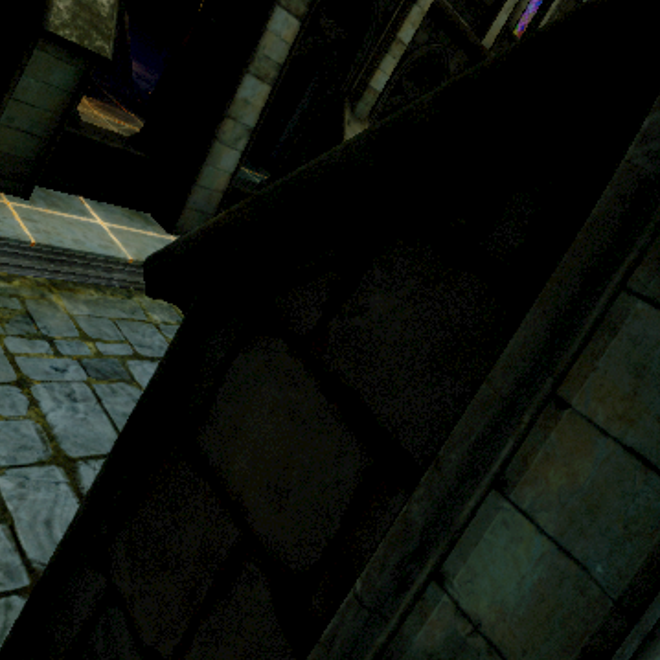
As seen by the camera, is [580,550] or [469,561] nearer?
[580,550]

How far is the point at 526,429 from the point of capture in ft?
3.56

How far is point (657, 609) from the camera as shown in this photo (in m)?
0.93

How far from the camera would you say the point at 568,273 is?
3.34ft

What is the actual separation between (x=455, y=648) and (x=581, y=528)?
13.4 inches

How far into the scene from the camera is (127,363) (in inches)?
247

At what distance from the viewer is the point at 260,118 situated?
8.94m

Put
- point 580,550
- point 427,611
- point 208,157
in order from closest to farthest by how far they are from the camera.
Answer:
point 580,550 < point 427,611 < point 208,157

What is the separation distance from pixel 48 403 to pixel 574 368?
5007mm

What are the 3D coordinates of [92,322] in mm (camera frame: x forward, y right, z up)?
(6596, -2374, 146)

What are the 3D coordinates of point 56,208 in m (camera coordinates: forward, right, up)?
(7.83, -3.35, 1.59)

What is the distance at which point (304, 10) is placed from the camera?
27.6 ft

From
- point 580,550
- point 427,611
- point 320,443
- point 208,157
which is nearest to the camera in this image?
point 580,550

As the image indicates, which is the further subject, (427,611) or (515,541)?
(427,611)

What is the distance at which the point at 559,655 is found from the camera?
103cm

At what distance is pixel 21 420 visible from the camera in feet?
16.3

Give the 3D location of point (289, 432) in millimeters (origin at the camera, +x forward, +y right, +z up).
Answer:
(1770, -98, -275)

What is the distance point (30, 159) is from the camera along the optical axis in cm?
736

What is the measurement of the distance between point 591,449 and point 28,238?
6952 mm

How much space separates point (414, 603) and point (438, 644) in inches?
3.1

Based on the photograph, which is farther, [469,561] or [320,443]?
[320,443]

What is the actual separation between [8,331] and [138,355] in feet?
3.80

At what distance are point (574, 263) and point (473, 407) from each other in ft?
1.10
